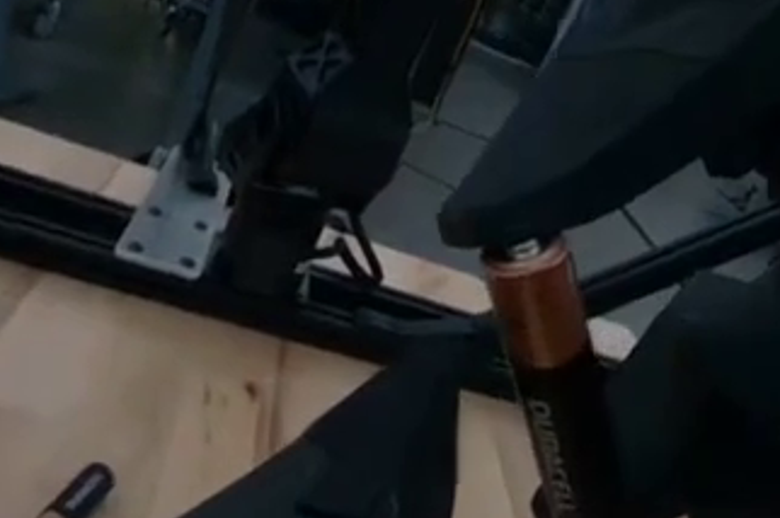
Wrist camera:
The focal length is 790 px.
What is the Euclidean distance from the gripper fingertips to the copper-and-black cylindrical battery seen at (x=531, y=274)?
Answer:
2.6cm.
